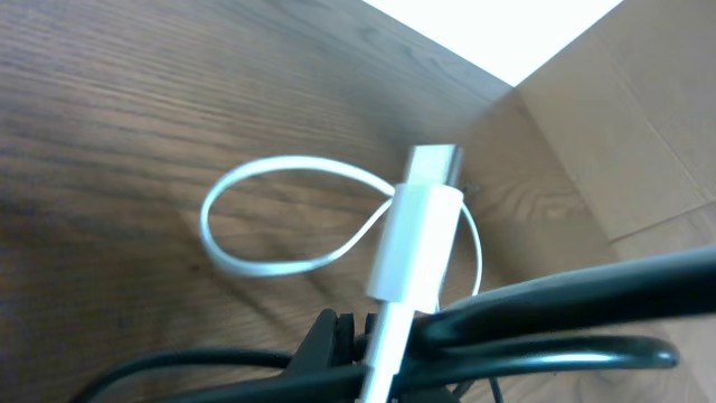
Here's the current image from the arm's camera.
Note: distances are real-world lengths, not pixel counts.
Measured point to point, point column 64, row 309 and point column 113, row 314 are 0.6in apart.
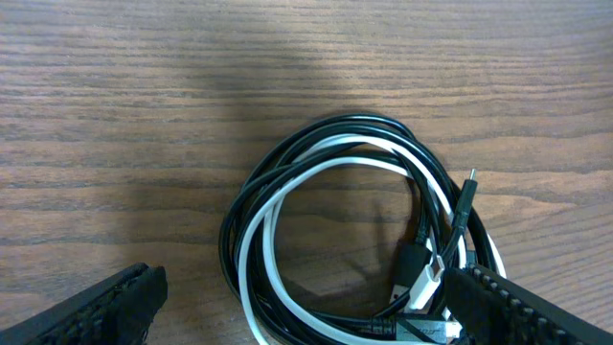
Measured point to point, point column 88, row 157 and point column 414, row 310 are 6.6in apart.
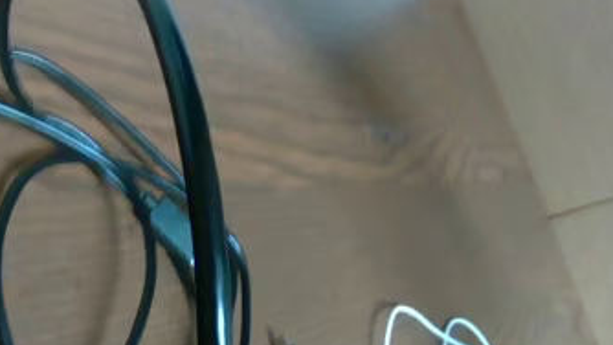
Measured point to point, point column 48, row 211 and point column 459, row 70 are 26.8in apart.
